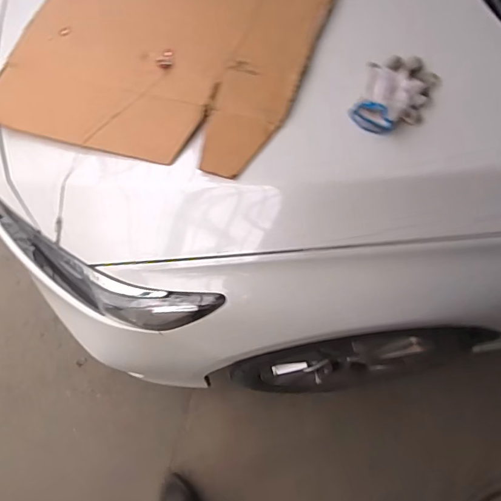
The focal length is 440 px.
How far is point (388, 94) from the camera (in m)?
0.764
